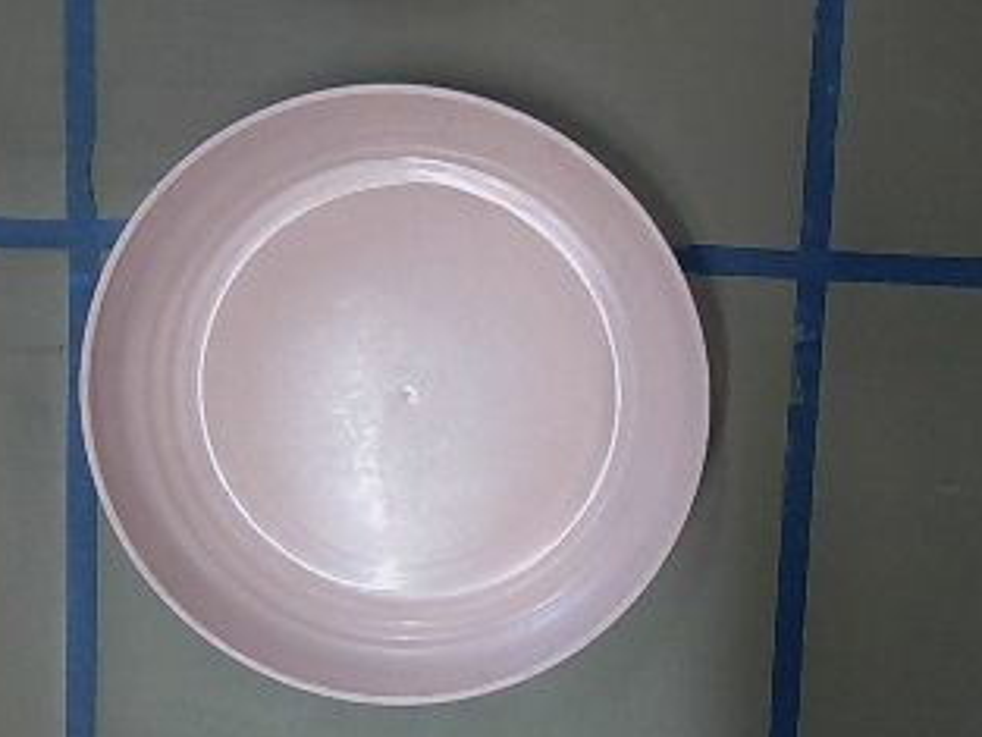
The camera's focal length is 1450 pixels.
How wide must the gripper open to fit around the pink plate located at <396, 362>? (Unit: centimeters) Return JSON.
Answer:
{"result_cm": 20.4}
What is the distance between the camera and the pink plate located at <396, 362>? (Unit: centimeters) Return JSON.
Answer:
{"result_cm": 49.3}
